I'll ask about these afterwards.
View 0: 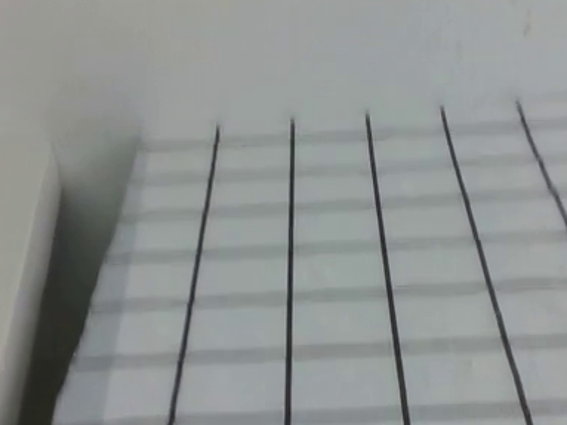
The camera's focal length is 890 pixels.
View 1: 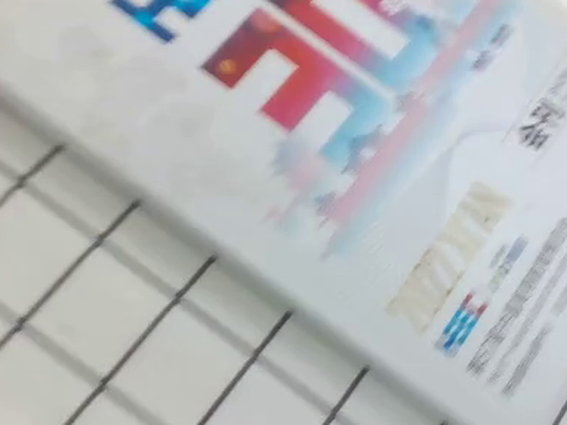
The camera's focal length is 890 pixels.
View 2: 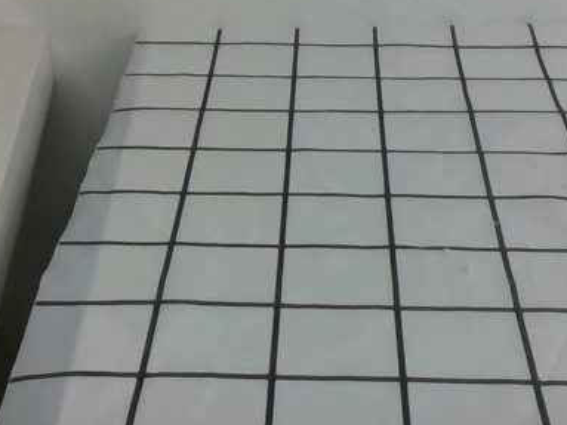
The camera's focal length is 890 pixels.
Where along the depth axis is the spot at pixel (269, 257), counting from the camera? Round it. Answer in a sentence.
From the lens, the spot at pixel (269, 257) is about 0.41 m away.

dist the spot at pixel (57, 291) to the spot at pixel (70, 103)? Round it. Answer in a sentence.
In the real scene, the spot at pixel (57, 291) and the spot at pixel (70, 103) are separated by 0.27 m, point to point.

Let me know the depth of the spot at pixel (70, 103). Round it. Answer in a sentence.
The camera is separated from the spot at pixel (70, 103) by 0.63 m.

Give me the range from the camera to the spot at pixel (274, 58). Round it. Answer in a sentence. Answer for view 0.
The distance from the camera to the spot at pixel (274, 58) is 0.58 m.

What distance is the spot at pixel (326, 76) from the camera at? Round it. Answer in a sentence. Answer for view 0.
The distance between the lens and the spot at pixel (326, 76) is 0.59 m.

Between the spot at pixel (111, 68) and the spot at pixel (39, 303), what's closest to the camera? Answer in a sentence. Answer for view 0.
Measured from the camera, the closer of the spot at pixel (111, 68) and the spot at pixel (39, 303) is the spot at pixel (39, 303).

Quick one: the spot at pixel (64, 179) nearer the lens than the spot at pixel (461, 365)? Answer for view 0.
Nope

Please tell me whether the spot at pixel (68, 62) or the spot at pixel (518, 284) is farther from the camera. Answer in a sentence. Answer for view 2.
Depth comparison of the spot at pixel (68, 62) and the spot at pixel (518, 284): the farther is the spot at pixel (68, 62).

